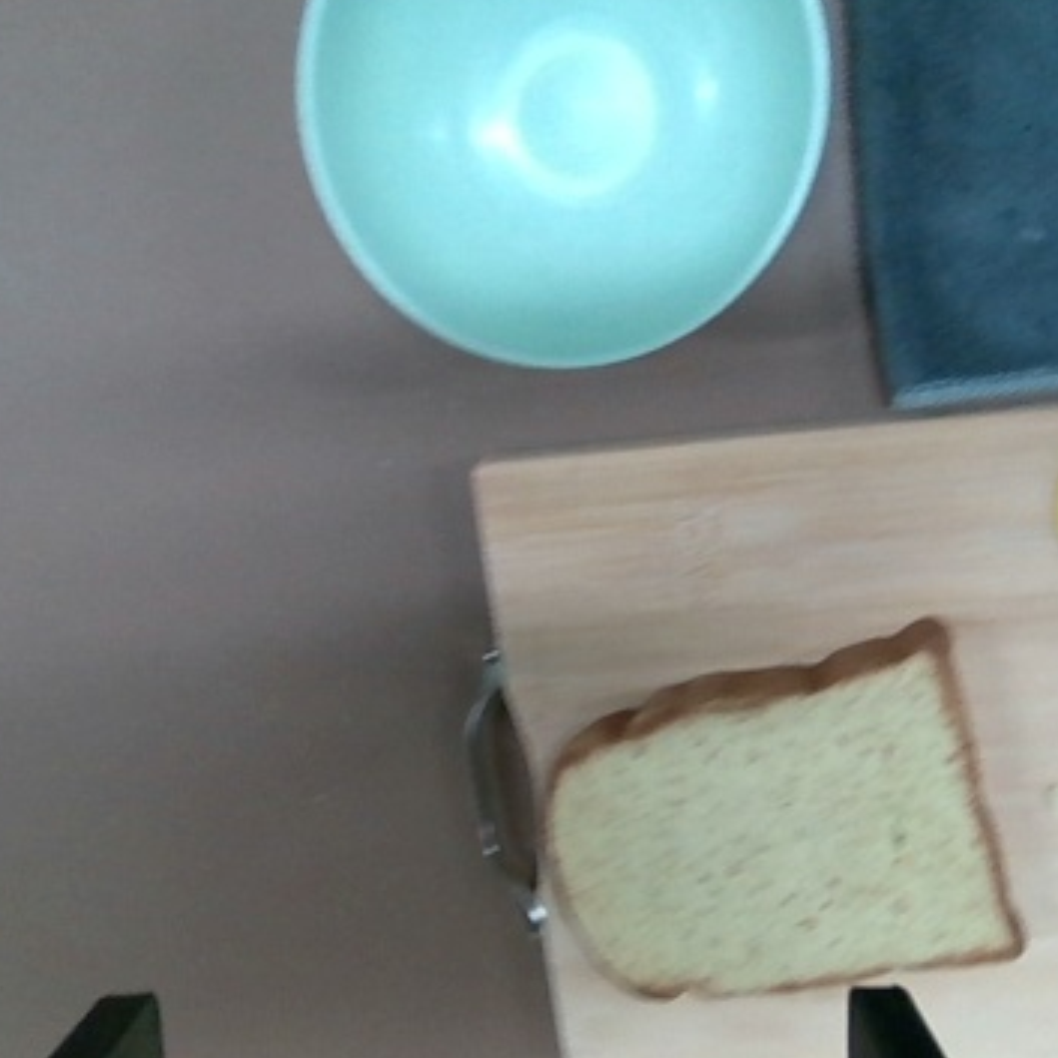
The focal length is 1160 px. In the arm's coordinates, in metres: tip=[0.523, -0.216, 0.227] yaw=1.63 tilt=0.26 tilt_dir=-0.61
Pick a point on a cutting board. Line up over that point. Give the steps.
Cutting board: at (654, 564)
Going straight down, the gripper lands at: (657, 557)
Gap right in the picture ~ -0.001 m
Gap up in the picture ~ -0.003 m
Picture right, in the arm's axes = (cos(yaw), sin(yaw)) = (cos(1.63), sin(1.63)) = (-0.059, 0.998)
Picture up, in the arm's axes = (-sin(yaw), cos(yaw)) = (-0.998, -0.059)
Move = gap right * picture right + gap up * picture up = -0.001 * (-0.059, 0.998) + (-0.003) * (-0.998, -0.059) = (0.003, -0.001) m
Target = tip + move = (0.523, -0.216) + (0.003, -0.001) = (0.526, -0.217) m
Distance to move = sqrt(0.003**2 + (-0.001)**2) = 0.003 m
Lined up before the move (within 0.02 m)? 0.003 < 0.02, so yes
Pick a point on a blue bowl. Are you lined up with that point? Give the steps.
Blue bowl: at (567, 55)
Going straight down, the gripper lands at: (657, 557)
Gap right in the picture ~ -0.026 m
Gap up in the picture ~ 0.147 m
Picture right, in the arm's axes = (cos(yaw), sin(yaw)) = (cos(1.63), sin(1.63)) = (-0.059, 0.998)
Picture up, in the arm's axes = (-sin(yaw), cos(yaw)) = (-0.998, -0.059)
Move = gap right * picture right + gap up * picture up = -0.026 * (-0.059, 0.998) + 0.147 * (-0.998, -0.059) = (-0.145, -0.035) m
Target = tip + move = (0.523, -0.216) + (-0.145, -0.035) = (0.378, -0.251) m
Distance to move = sqrt((-0.145)**2 + (-0.035)**2) = 0.149 m
Lined up (within 0.02 m)? 0.149 >= 0.02, so no
